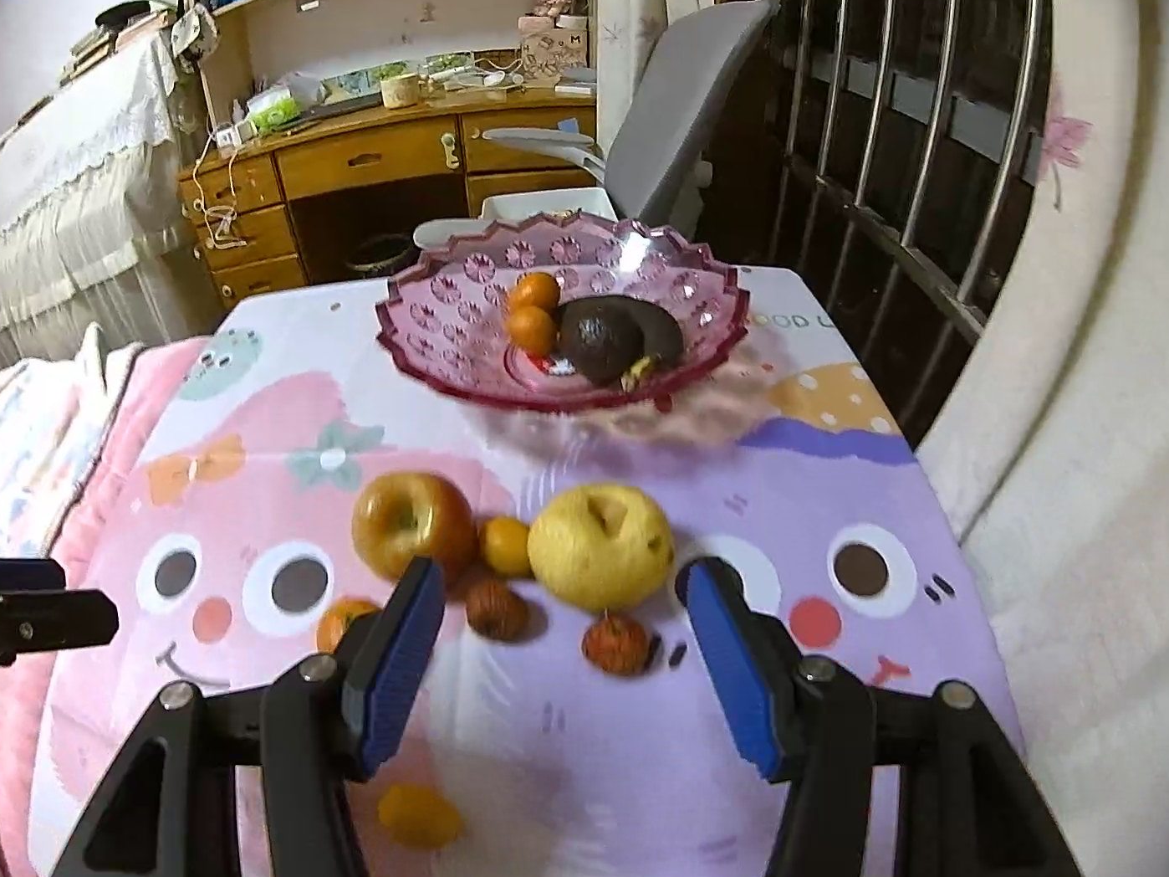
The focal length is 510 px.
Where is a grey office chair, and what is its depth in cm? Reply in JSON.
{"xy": [689, 109], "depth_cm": 51.7}
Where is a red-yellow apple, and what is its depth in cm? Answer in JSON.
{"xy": [410, 521], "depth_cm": 24.9}
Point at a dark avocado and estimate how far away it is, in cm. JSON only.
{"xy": [604, 341], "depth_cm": 35.2}
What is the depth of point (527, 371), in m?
0.399
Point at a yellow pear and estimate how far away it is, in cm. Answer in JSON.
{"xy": [601, 543], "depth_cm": 22.8}
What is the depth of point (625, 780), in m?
0.199
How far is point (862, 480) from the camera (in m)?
0.315
